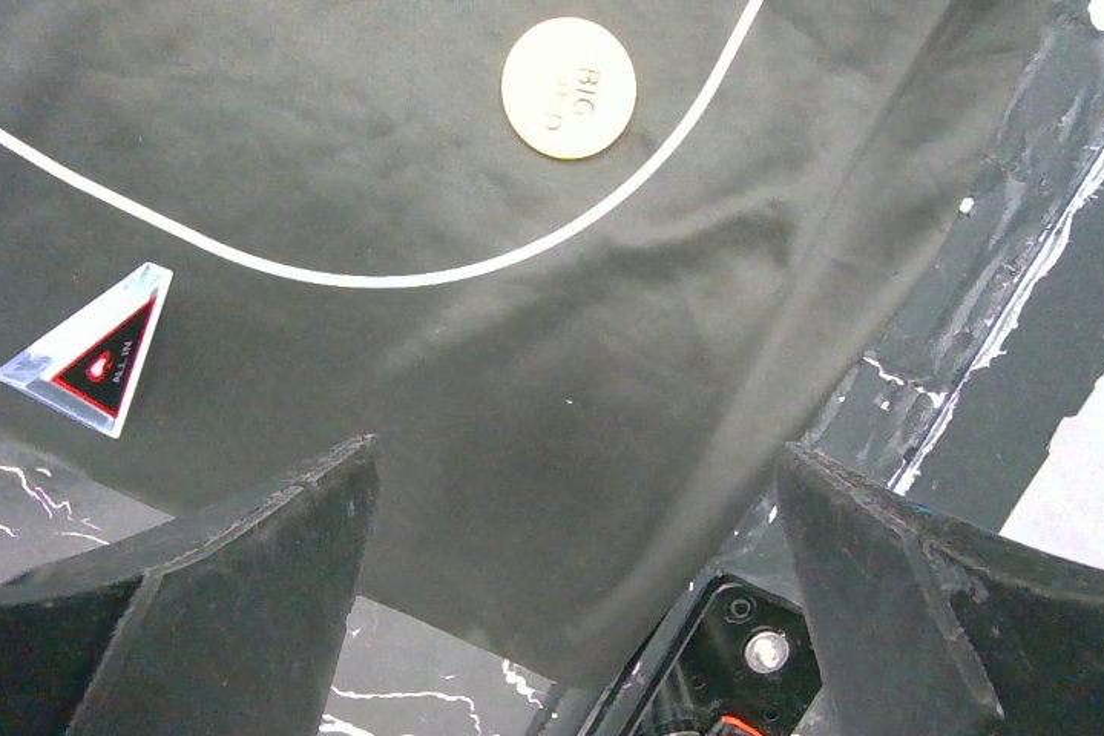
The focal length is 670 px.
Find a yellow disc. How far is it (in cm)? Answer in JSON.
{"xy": [568, 68], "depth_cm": 25.1}
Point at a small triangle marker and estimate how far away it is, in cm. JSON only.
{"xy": [75, 368], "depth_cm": 21.9}
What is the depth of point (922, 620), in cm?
8.6
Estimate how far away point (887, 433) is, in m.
0.290
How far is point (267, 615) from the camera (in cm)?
9.8
